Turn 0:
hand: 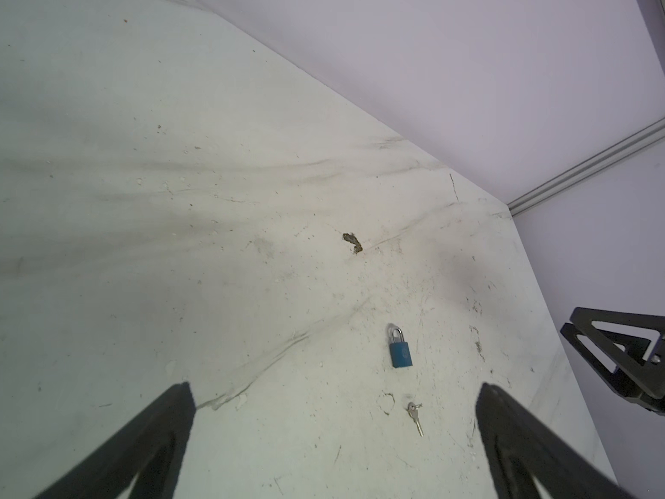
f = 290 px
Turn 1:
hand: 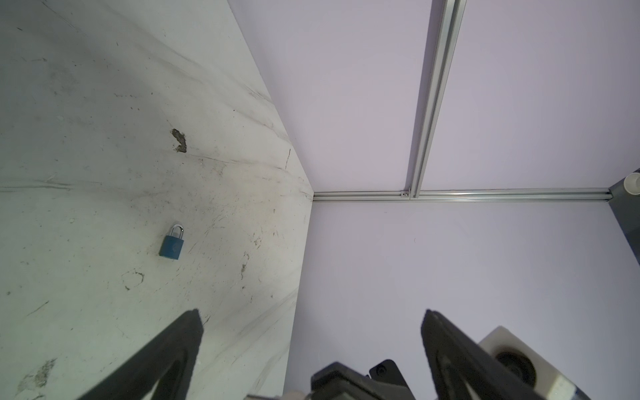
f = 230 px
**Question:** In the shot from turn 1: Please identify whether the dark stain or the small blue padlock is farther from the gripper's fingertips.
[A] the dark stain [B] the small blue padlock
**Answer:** A

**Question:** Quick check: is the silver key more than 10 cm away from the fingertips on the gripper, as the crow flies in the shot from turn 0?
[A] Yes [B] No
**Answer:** A

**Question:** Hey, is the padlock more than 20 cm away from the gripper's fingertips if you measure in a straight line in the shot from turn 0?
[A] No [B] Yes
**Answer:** B

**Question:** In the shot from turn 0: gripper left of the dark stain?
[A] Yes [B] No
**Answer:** A

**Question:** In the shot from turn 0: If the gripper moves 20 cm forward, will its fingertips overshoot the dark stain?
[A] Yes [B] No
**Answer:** B

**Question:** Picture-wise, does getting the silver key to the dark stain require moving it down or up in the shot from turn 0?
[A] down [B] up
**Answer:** B

